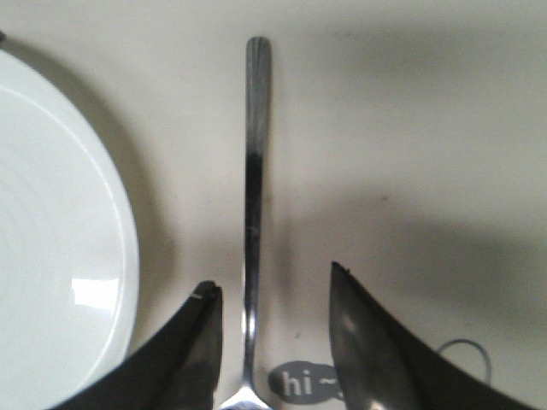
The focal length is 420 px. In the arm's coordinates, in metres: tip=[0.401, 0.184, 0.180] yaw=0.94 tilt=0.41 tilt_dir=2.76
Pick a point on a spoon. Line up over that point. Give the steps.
Spoon: pixel (261, 55)
Where the gripper would land: (295, 278)
Offset right in the image ≈ -0.010 m
Offset up in the image ≈ 0.089 m
Image right, in the arm's axes = (cos(yaw), sin(yaw)) = (cos(0.94), sin(0.94)) = (0.590, 0.808)
Image up, in the arm's axes = (-sin(yaw), cos(yaw)) = (-0.808, 0.590)
Move = offset right × image right + offset up × image up = -0.010 × (0.590, 0.808) + 0.089 × (-0.808, 0.590) = (-0.078, 0.044) m
Target = tip + move = (0.401, 0.184) + (-0.078, 0.044) = (0.323, 0.228) m
Length of the move = √((-0.078)² + 0.044²) = 0.090 m
Already lined up (within 0.02 m)? 0.090 ≥ 0.02, so no
